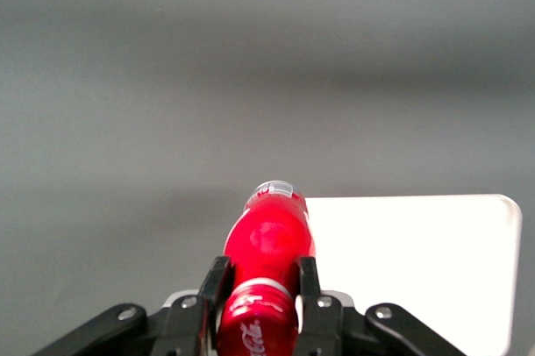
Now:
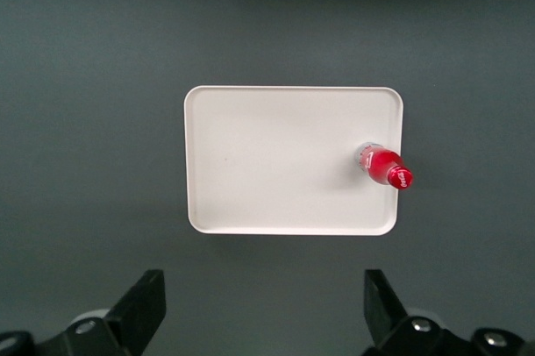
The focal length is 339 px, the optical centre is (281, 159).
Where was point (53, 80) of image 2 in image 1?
[101, 199]
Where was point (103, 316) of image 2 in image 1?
on the gripper
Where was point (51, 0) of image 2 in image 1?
[104, 96]
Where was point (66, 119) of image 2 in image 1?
[117, 250]
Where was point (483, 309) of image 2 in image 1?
out of view
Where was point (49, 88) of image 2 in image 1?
[95, 209]
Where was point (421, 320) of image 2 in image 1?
on the gripper
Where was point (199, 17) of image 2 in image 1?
[300, 118]
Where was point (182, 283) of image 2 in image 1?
out of view
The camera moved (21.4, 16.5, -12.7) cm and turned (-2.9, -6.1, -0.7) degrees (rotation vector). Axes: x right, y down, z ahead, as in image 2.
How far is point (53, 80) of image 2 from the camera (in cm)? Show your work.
Same point in image 1: (101, 199)
Lens distortion: small
Corrected for the turn = (101, 199) rotated by (2.9, 6.1, 0.7) degrees = (145, 178)
Parallax in y = 178 - 80 = 98 px
Pixels from centre = 178 - 159 = 19 px
Depth = (focal length * move down - pixels from centre * move ahead) / parallax = (339 * 16.5 - 19 * (-12.7)) / 98 = (5593.5 - (-241.3)) / 98 = 5834.8 / 98 = 59.5 cm
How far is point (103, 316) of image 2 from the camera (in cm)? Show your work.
Same point in image 1: it moves with the camera, so can't triangulate
Estimated depth ~ 10.5 cm
